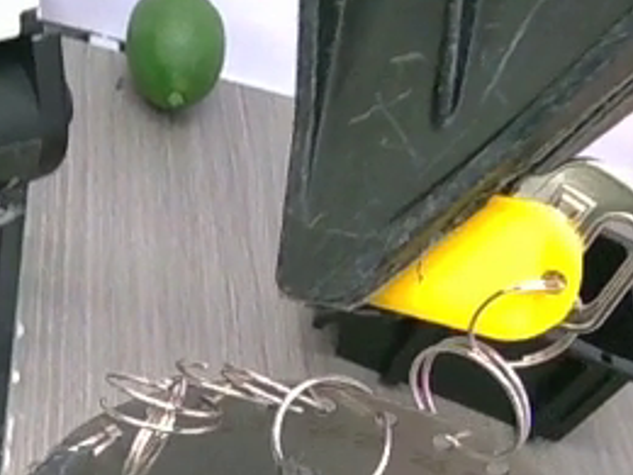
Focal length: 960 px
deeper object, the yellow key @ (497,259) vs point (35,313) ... point (35,313)
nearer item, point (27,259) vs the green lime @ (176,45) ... point (27,259)
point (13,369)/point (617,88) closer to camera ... point (617,88)
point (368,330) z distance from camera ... 53 cm
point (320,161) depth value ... 16 cm
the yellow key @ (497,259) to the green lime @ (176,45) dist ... 48 cm
